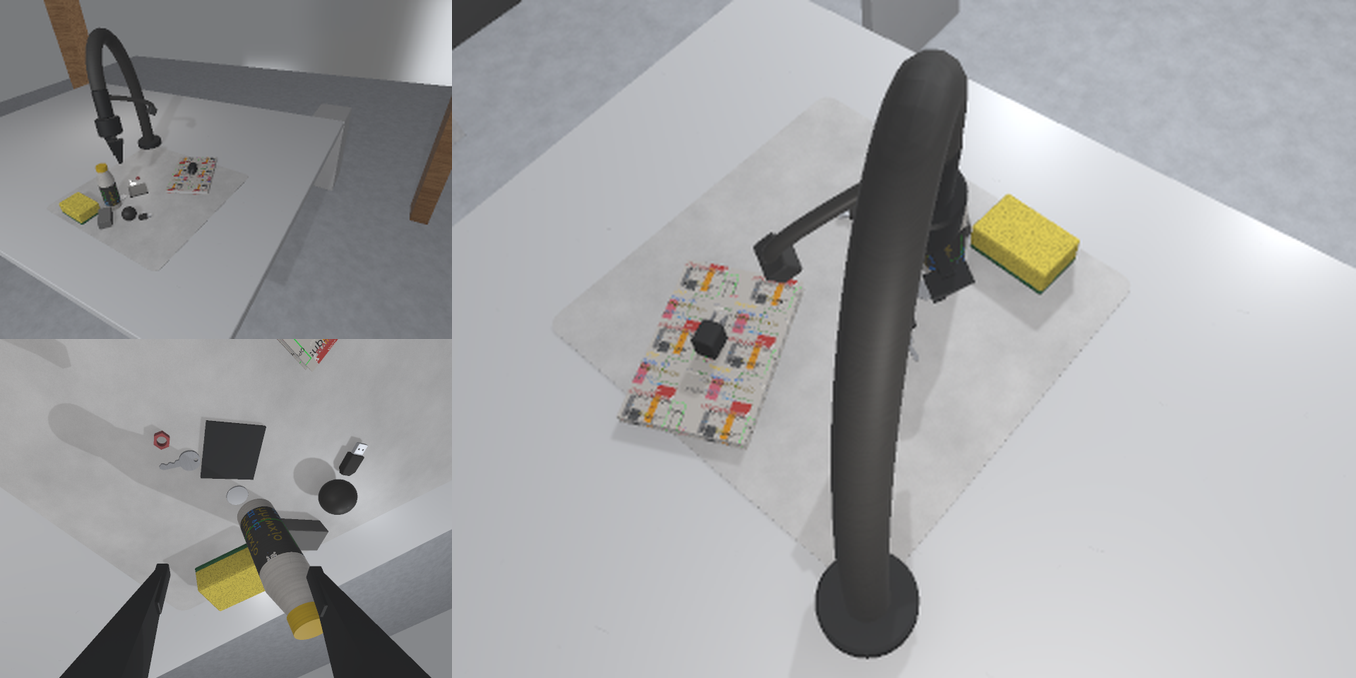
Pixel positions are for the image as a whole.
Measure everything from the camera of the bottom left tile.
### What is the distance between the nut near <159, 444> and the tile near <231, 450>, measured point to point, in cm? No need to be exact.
6 cm

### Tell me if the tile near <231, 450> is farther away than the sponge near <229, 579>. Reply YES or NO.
NO

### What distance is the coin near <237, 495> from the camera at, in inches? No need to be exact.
10 in.

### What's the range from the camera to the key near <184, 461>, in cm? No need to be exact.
About 22 cm from the camera.

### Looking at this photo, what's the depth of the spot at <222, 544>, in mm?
It's about 303 mm away.

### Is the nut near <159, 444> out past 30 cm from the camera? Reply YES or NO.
NO

